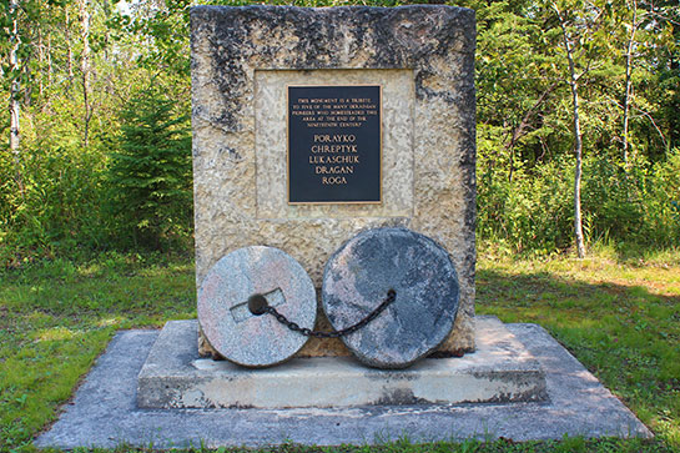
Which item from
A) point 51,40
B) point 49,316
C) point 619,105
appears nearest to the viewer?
point 49,316

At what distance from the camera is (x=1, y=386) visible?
4151 mm

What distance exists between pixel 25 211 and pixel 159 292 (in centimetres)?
271

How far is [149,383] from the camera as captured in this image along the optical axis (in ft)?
12.5

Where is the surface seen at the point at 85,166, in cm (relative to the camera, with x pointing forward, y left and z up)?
(894, 347, 82)

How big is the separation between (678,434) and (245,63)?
324 centimetres

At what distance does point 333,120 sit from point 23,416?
8.31 ft

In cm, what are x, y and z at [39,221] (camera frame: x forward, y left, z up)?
(834, 383, 6)

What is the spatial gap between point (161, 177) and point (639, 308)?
5.38 m

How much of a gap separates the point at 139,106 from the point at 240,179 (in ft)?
15.8

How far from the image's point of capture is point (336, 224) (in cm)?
424

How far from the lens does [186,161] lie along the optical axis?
8.35 m

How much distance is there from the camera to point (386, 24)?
4.16 meters

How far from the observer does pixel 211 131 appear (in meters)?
4.15

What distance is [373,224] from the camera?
426cm

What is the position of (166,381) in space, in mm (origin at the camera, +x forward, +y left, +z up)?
(3809, 1007, -898)

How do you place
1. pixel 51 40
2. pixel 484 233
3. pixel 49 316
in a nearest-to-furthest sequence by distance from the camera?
pixel 49 316 → pixel 484 233 → pixel 51 40

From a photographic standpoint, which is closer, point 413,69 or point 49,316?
point 413,69

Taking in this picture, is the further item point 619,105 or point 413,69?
point 619,105

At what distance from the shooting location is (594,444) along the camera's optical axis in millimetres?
3341

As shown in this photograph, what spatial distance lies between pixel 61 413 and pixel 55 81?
15321mm

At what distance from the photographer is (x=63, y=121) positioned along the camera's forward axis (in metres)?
12.0
